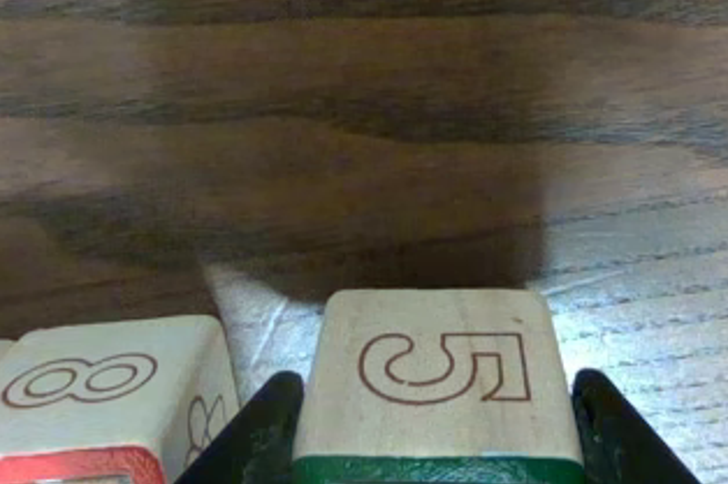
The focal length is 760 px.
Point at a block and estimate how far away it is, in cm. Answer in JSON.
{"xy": [434, 438], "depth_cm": 7.5}
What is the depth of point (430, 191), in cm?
10.7
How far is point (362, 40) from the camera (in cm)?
10.1
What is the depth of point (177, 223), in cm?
10.7
